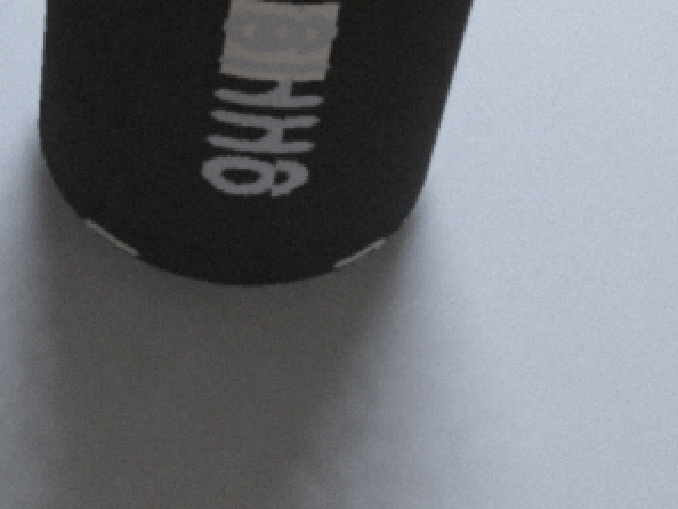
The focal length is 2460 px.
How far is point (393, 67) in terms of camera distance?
0.360 m

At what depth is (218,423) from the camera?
38.3 centimetres

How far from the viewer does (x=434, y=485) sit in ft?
1.251

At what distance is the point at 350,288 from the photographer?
1.318 feet

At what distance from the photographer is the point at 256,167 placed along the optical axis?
369mm
